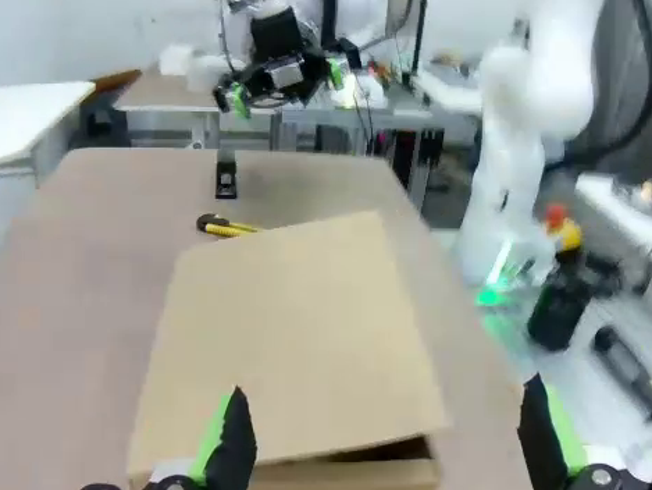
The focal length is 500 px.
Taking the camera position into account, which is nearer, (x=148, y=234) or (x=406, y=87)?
(x=148, y=234)

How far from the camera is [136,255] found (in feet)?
1.923

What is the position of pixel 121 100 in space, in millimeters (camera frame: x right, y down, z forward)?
(-744, -519, 1681)

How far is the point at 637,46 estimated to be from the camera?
2.768m

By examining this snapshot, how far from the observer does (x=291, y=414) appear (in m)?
0.265

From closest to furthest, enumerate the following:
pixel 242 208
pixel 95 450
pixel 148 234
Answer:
pixel 95 450 < pixel 148 234 < pixel 242 208

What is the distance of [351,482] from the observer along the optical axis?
0.273 meters

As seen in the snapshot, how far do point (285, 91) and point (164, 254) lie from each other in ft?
0.792

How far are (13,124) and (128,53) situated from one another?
2226mm

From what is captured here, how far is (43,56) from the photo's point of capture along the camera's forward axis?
236.3cm

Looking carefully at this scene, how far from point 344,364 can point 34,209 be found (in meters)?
0.577

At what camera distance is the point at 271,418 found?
26.6 centimetres

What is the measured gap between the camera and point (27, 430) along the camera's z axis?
0.348m

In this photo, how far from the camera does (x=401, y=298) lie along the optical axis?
321mm

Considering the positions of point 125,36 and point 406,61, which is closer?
point 406,61

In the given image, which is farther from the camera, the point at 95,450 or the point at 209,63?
the point at 209,63

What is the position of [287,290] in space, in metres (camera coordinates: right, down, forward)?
(-0.028, 0.032, 0.362)

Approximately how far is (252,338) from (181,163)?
1.839 ft

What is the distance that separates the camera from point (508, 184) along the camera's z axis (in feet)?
2.525

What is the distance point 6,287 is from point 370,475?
0.458 meters

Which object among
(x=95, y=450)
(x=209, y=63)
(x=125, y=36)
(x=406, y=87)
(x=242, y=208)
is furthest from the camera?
(x=125, y=36)

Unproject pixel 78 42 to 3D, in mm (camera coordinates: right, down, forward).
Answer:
(-1567, -1263, 2740)

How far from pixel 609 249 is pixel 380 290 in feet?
2.806
